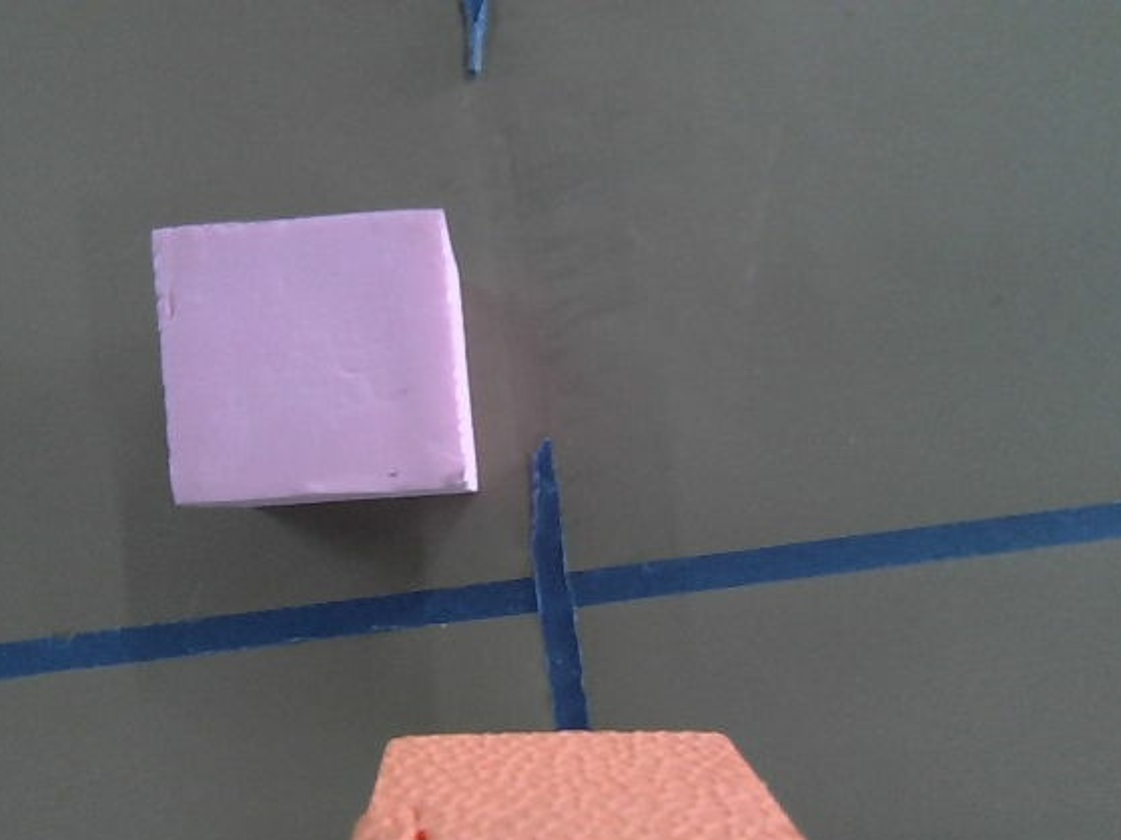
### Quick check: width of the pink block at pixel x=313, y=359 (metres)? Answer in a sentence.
A grasp on the pink block at pixel x=313, y=359 requires a jaw opening of about 0.063 metres.

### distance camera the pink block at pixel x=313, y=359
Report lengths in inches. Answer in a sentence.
The distance from the camera to the pink block at pixel x=313, y=359 is 7.7 inches.

